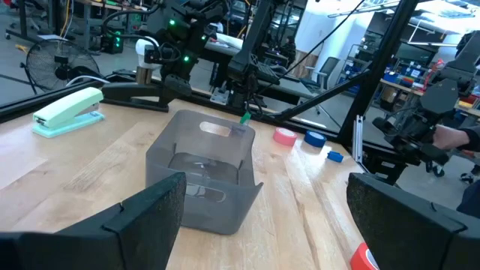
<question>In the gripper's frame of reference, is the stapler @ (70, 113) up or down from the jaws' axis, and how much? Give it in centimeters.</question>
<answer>Down: 4.4 centimeters</answer>
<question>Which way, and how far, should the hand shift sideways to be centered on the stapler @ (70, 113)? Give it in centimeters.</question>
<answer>Left: 29.7 centimeters</answer>
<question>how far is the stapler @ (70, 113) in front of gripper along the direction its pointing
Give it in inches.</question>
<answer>Around 11.6 inches</answer>
